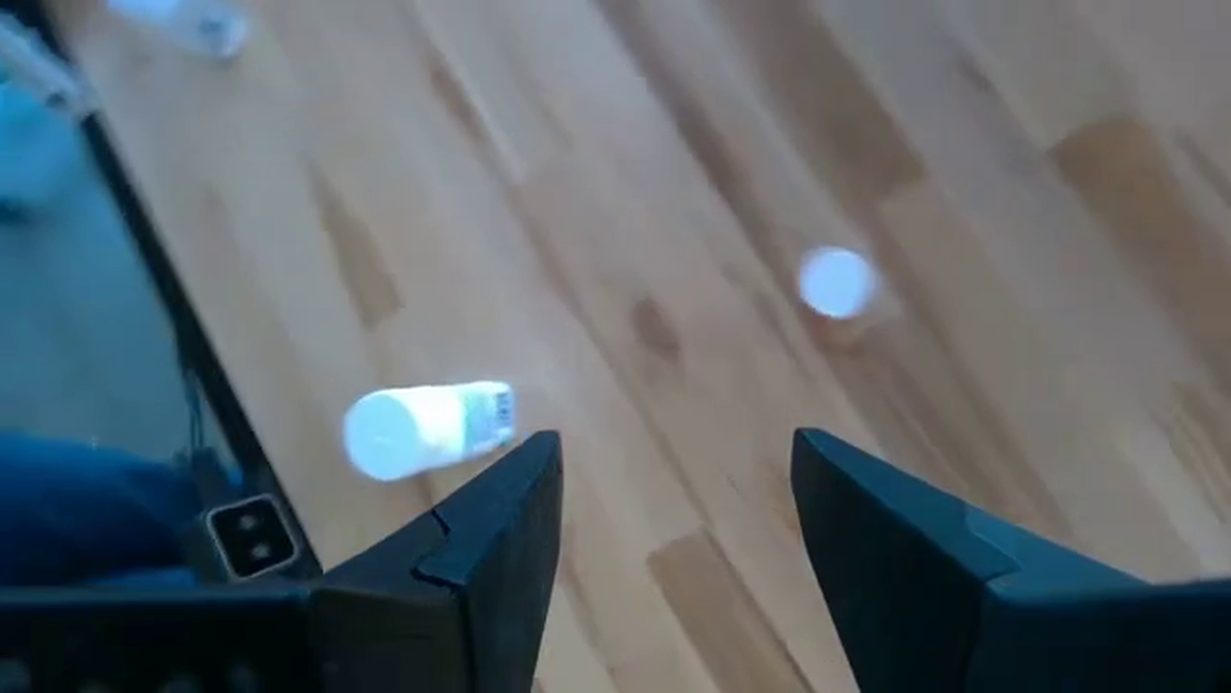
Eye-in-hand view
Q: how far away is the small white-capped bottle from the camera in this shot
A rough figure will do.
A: Somewhere near 30 cm.
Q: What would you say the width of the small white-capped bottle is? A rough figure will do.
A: 4 cm, roughly.
